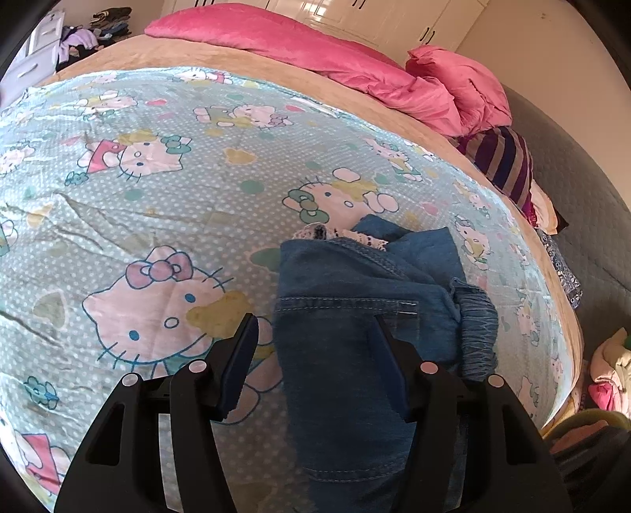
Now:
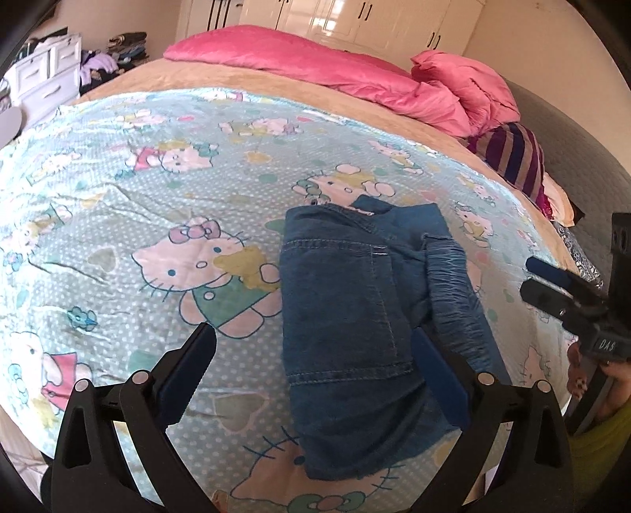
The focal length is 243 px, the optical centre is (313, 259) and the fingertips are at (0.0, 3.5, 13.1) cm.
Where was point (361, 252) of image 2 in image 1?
[385, 312]
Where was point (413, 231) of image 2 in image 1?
[430, 268]
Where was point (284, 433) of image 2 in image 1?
[297, 511]
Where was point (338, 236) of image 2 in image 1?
[356, 293]
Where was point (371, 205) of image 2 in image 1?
[379, 229]
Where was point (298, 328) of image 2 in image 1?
[311, 416]
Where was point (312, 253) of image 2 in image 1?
[323, 317]
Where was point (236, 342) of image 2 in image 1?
[230, 428]
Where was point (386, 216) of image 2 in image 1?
[399, 247]
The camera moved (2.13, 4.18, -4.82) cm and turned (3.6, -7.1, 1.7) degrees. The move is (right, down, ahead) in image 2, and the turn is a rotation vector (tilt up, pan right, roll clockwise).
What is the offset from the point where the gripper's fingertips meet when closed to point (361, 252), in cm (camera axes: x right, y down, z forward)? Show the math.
In image 1: (385, 312)
Lens distortion: small
Without the rotation = (385, 312) rotated by (-3.6, 7.1, -1.7) degrees = (423, 328)
Shift in y = 328 - 252 = 76 px
Pixels from centre = 328 - 259 = 69 px
Depth = (focal length * move down - pixels from centre * move ahead) / shift = (243 * 4.18 - 69 * (-4.82)) / 76 = (1015.74 - (-332.58)) / 76 = 1348.32 / 76 = 17.7 cm
Right of the camera = (x - centre x) * depth / focal length = (361 - 313) * 17.7 / 243 = 3.5 cm
Down from the camera = (y - centre y) * depth / focal length = (252 - 259) * 17.7 / 243 = -0.5 cm
Offset = (right, down, depth) - fingertips = (3.5, -0.5, 17.7) - (0.0, 3.5, 13.1) = (3.5, -4.0, 4.6) cm
Between the fingers? no
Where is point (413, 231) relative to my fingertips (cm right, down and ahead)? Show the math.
In image 1: (430, 268)
Lens distortion: small
Without the rotation = (430, 268) rotated by (-3.6, 7.1, -1.7) degrees = (471, 280)
Shift in x = 471 - 413 = 58 px
Pixels from centre = 471 - 313 = 158 px
Depth = (focal length * move right - pixels from centre * move ahead) / shift = (243 * 2.13 - 158 * (-4.82)) / 58 = (517.59 - (-761.56)) / 58 = 1279.15 / 58 = 22.1 cm
Right of the camera ~ 9.7 cm
Down from the camera ~ -2.8 cm
Offset = (right, down, depth) - fingertips = (9.7, -2.8, 22.1) - (0.0, 3.5, 13.1) = (9.7, -6.3, 9.0) cm
Between the fingers? no
